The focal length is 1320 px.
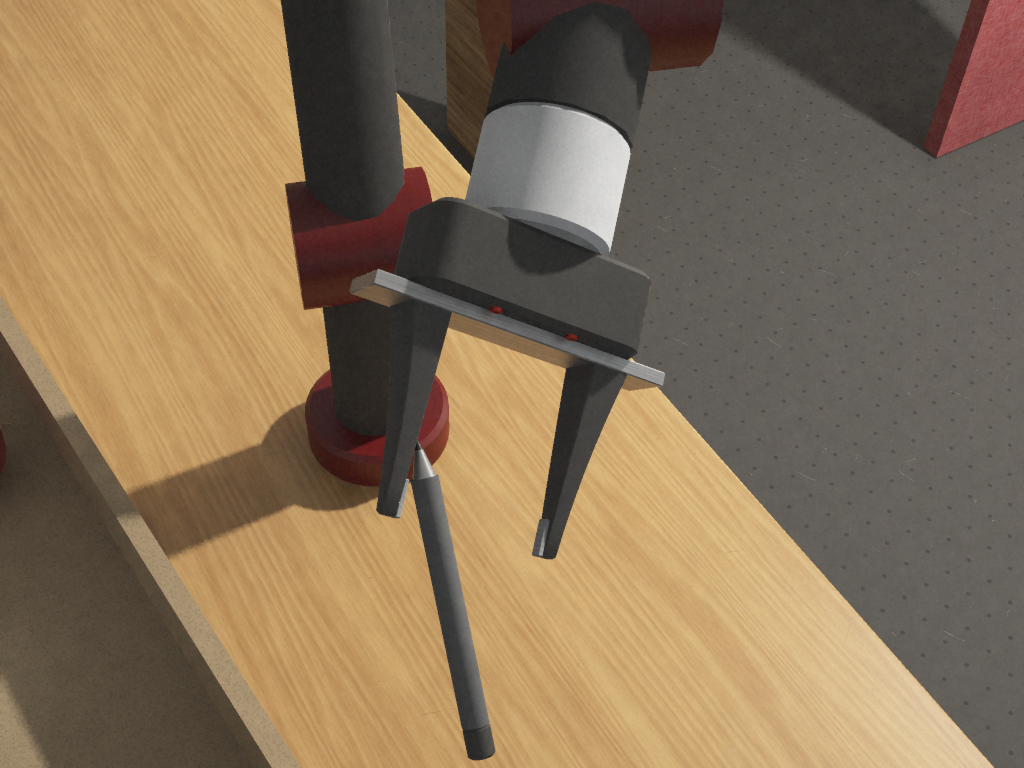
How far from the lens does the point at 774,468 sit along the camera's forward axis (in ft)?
5.78

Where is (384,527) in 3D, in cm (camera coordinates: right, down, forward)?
(-9.0, 10.1, 93.3)

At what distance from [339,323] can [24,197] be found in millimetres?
443

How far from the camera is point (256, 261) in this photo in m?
1.10

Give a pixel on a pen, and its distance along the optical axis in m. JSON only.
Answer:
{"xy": [451, 608], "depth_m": 0.488}

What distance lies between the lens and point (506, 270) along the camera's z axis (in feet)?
1.62

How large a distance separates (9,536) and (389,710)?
0.30 meters

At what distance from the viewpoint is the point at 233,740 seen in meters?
0.82

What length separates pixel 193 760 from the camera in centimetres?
81.3

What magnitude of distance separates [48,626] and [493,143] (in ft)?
1.74

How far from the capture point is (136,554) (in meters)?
0.84

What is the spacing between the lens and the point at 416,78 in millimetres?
2303

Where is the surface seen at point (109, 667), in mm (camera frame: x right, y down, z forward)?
(-260, 183, 853)

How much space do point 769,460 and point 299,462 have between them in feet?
3.10

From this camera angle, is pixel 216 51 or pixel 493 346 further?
pixel 216 51

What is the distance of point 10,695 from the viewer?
2.752ft

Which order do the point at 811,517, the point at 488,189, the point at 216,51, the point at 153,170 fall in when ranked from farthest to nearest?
the point at 811,517 → the point at 216,51 → the point at 153,170 → the point at 488,189

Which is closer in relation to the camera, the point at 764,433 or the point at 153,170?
the point at 153,170
